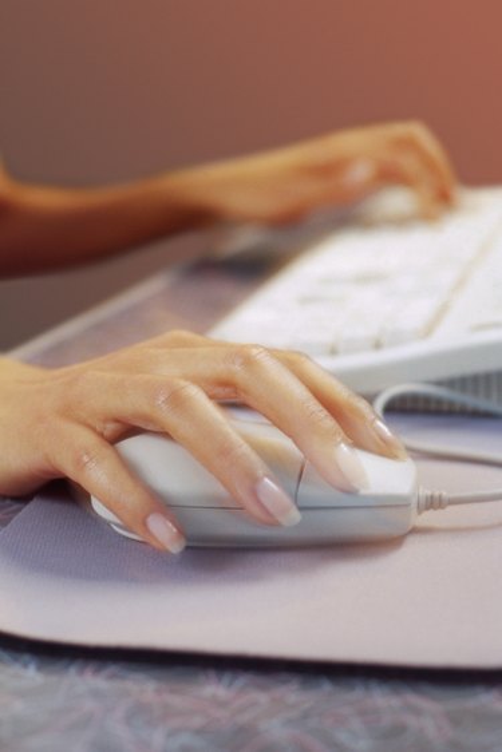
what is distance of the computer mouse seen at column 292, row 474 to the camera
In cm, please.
56.7
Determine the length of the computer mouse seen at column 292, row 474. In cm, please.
11.0
